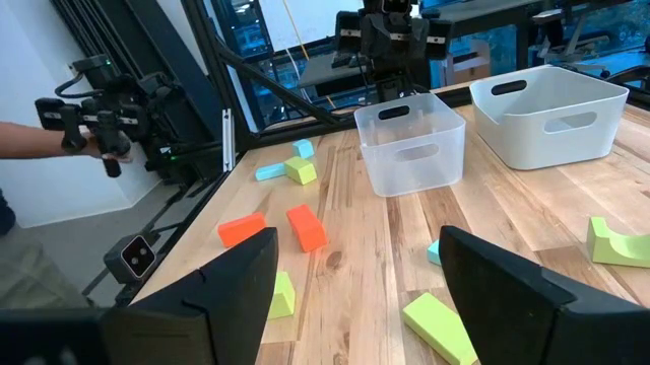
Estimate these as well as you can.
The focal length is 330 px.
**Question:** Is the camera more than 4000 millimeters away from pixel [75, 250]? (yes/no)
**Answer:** No

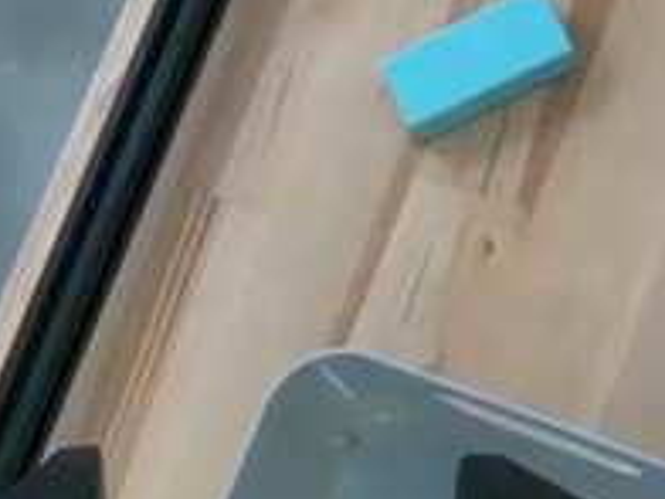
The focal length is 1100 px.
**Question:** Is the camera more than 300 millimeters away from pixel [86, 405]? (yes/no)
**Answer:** Yes

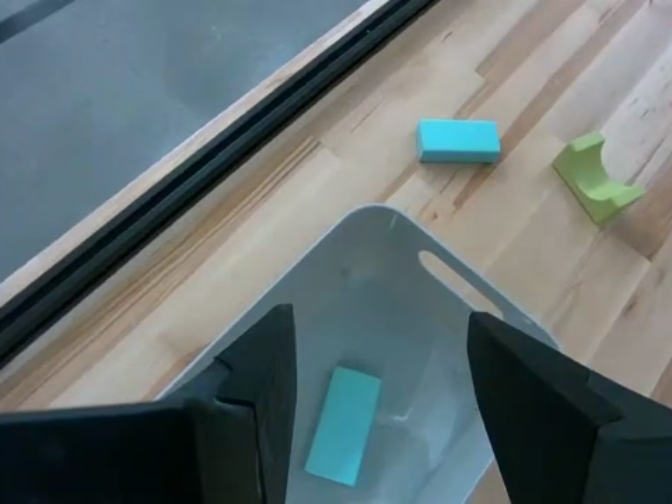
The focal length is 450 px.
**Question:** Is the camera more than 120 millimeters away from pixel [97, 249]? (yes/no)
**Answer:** Yes

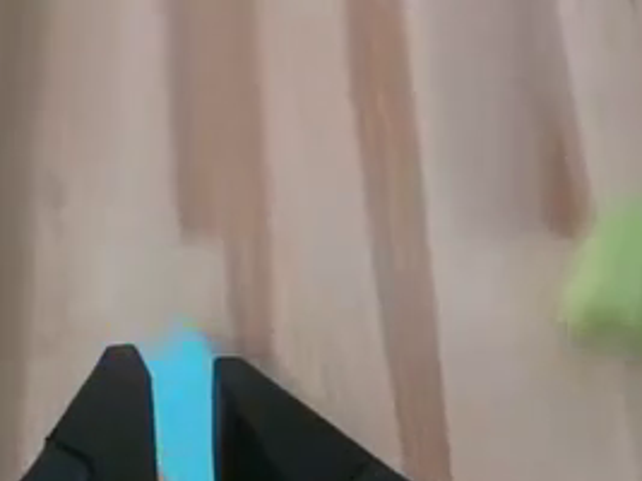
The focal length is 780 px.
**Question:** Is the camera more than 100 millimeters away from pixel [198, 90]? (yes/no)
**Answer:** Yes

